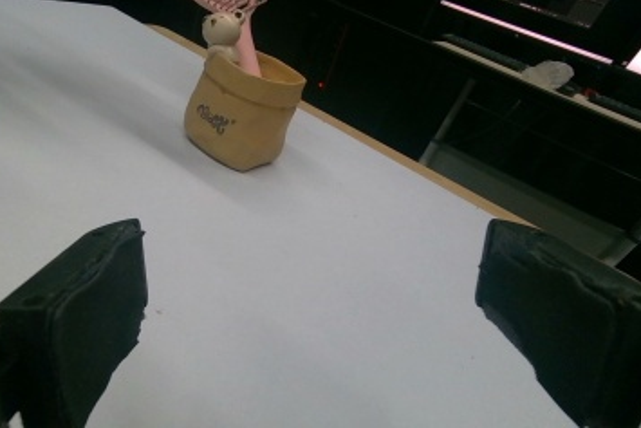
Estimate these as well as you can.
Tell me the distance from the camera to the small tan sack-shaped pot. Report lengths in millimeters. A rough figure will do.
285 mm
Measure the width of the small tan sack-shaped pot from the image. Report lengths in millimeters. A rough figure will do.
75 mm
